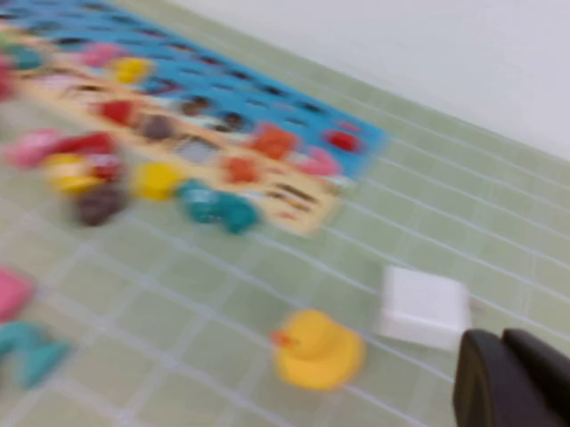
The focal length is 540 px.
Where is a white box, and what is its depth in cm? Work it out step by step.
Position in the image: (425, 307)
Edge pixels: (416, 343), (433, 275)
Size in pixels = √((433 − 416)² + (343 − 275)²) = 70 px
Physical size ≈ 4.6 cm
Depth = focal length × physical size / size in pixels = 540 × 4.6 / 70 = 35.5 cm
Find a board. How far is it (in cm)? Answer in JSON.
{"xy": [358, 139], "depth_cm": 48.6}
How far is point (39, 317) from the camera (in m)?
0.31
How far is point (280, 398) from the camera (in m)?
0.31
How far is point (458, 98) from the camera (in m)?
0.54
